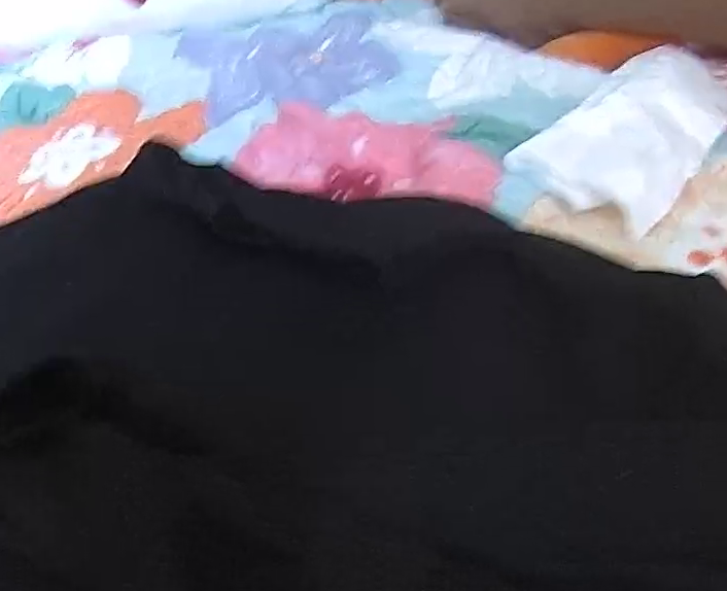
Calculate the distance from pixel x=308, y=473 to pixel x=353, y=312. Answer in centimeters. Reply in plain English.

My estimate is 6.8 centimeters.

I need to know which is nearer the camera, pixel x=353, y=312 or pixel x=308, y=473. Reply in plain English.

pixel x=308, y=473

Please report the distance between the lens and pixel x=427, y=233. Answer in centimeters. Reply in plain English.

27.2 centimeters from the camera.

